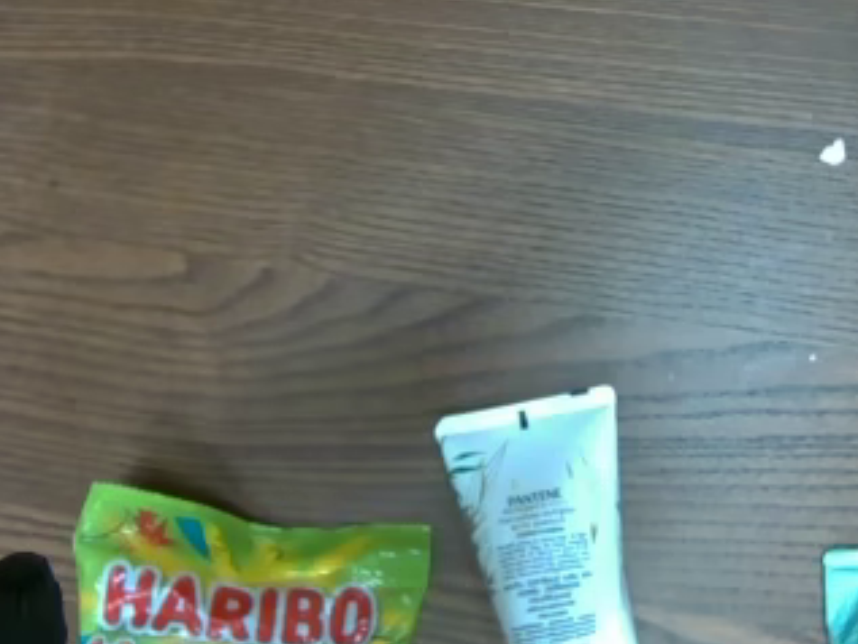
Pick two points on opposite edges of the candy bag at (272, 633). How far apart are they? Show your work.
Real size ~ 12.9 cm
Endpoints: (82, 633), (412, 633)
Size in the image = 412 - 82 = 330 px
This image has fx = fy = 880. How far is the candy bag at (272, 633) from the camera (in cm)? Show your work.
Depth = focal length * real size / size in the image = 880 * 12.9 / 330 = 34.4 cm
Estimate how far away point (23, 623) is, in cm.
8.6
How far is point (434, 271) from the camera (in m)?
0.39
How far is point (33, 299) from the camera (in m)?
0.40
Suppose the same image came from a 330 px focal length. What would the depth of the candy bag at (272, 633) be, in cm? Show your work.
Depth = focal length * real size / size in the image = 330 * 12.9 / 330 = 12.9 cm
